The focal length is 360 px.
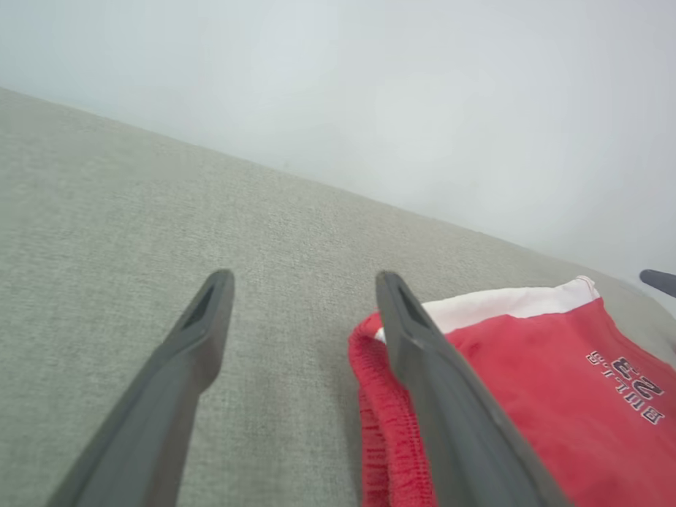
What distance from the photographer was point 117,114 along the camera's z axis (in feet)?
1.442

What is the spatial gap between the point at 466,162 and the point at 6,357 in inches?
23.60

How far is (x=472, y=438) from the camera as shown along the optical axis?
0.206 ft

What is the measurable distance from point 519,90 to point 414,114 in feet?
0.478

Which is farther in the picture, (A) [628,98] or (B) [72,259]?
(A) [628,98]

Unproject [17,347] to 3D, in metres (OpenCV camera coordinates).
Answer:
(-0.126, 0.037, 0.121)

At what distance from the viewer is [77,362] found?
0.128 m

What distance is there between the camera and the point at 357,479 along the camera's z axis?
147mm

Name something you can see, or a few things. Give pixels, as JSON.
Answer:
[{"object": "garment", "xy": [555, 402]}]

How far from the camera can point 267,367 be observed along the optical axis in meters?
0.165

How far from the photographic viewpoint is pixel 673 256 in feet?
2.724

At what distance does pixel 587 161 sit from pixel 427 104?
306mm

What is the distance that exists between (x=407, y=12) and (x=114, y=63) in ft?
1.171

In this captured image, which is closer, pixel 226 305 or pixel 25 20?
pixel 226 305

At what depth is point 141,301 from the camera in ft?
0.525

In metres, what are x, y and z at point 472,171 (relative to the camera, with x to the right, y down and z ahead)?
(0.213, -0.131, 0.599)

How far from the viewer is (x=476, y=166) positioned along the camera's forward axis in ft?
1.946

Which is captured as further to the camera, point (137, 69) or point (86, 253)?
point (137, 69)
